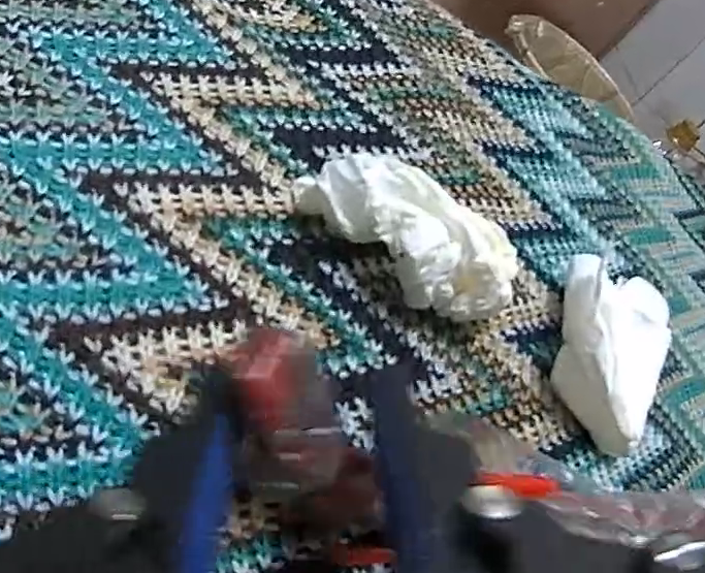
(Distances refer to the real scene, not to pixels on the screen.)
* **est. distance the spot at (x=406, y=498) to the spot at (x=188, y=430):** 4 centimetres
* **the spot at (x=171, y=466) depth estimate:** 9 centimetres
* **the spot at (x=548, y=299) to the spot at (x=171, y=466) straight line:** 17 centimetres
